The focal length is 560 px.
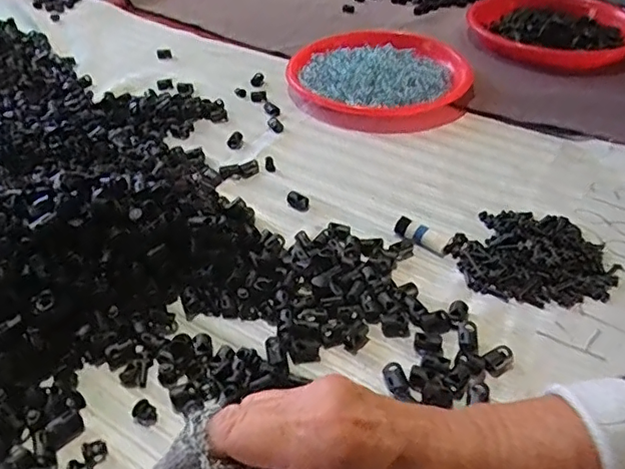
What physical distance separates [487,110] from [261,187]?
28.1 cm

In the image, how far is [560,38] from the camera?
0.711m

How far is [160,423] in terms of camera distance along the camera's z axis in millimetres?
357

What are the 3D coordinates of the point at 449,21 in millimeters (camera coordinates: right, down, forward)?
(197, -307, 796)

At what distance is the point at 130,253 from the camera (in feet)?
1.407

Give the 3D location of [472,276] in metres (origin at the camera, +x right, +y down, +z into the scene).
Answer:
(0.128, 0.033, 0.444)

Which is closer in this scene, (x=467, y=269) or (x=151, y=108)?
(x=467, y=269)

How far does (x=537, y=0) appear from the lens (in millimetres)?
760

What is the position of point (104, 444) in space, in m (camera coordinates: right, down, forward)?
(-0.128, 0.129, 0.346)

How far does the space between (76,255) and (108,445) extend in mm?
143

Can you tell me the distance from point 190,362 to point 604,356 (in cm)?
28.6

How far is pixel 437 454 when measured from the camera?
0.219 m

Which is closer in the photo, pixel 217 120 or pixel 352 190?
pixel 352 190

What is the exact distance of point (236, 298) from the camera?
42.3cm

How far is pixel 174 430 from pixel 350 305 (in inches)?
5.86

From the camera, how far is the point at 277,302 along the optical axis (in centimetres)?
42.0

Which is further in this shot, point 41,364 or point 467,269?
point 467,269

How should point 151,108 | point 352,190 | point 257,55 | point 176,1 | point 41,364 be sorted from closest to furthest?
point 41,364 < point 352,190 < point 151,108 < point 257,55 < point 176,1

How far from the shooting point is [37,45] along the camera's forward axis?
2.491 feet

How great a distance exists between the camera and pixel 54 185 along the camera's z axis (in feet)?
1.466

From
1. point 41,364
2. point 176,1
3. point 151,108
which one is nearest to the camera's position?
point 41,364

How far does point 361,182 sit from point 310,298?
6.70 inches

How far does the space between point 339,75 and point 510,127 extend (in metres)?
0.212
